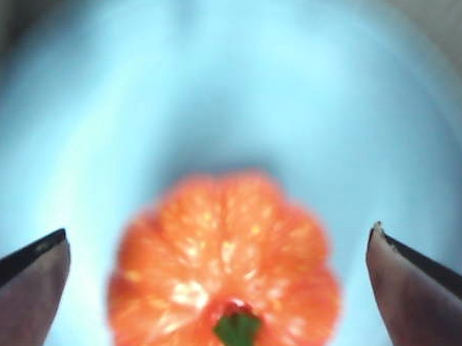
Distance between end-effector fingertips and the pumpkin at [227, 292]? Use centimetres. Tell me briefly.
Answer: Distance from the fingertips to the pumpkin at [227, 292]: 1.6 centimeters.
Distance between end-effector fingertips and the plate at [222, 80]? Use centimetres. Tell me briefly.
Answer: Distance from the fingertips to the plate at [222, 80]: 8.3 centimeters.
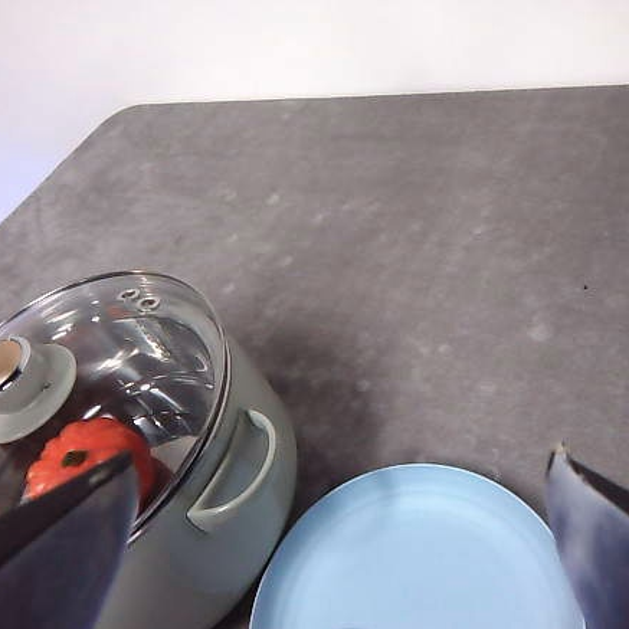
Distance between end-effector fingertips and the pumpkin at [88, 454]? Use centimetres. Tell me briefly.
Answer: Distance from the fingertips to the pumpkin at [88, 454]: 34.9 centimeters.
